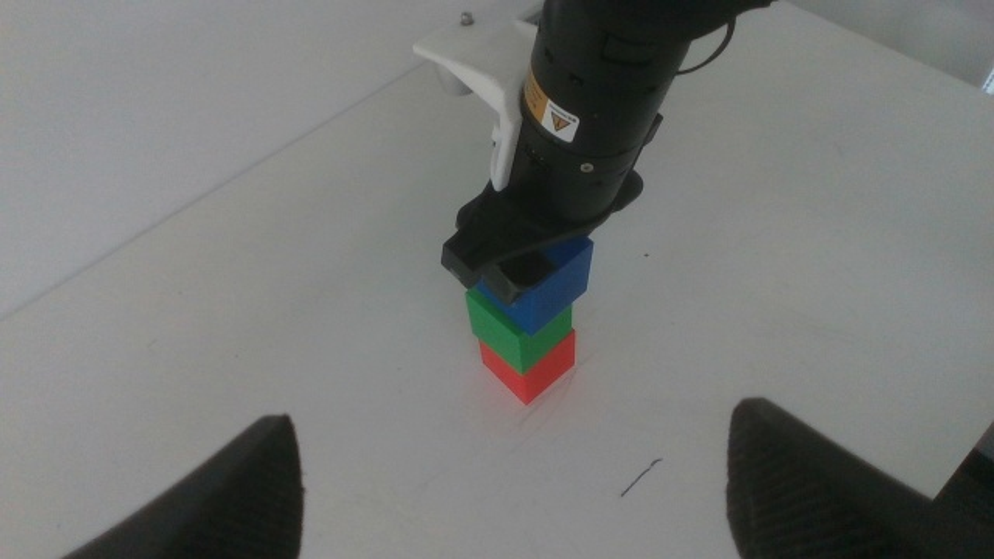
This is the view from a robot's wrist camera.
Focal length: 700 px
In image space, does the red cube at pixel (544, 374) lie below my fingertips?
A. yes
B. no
B. no
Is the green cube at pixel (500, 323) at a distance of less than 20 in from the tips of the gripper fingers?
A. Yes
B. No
A. Yes
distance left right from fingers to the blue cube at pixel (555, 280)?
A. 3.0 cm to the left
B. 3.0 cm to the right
B. 3.0 cm to the right
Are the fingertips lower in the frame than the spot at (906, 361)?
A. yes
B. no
A. yes
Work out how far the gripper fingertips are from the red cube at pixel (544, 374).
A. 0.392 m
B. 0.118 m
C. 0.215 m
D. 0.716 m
A. 0.392 m
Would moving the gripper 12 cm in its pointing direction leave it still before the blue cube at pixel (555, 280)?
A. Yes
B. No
A. Yes
